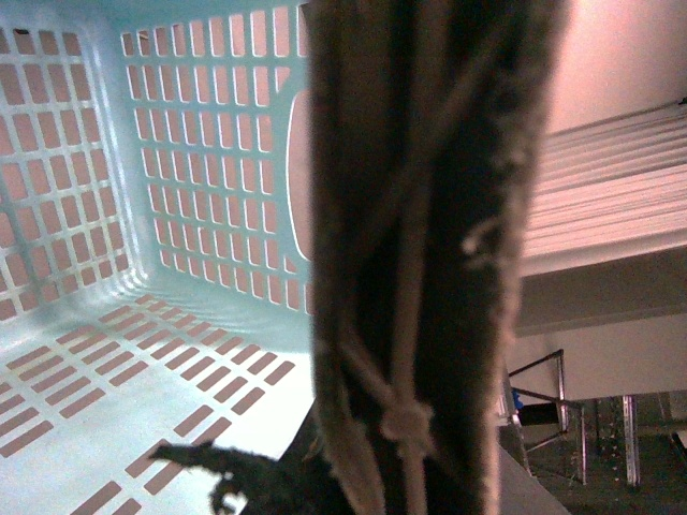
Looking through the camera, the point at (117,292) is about 340 mm away.
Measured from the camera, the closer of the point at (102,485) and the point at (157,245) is the point at (102,485).
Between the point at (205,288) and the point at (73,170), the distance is 124 mm.
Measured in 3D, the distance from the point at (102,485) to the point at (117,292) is 168 mm.
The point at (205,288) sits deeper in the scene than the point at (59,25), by 76 mm.
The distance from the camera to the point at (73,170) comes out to 295 mm.
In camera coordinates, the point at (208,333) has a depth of 307 mm.
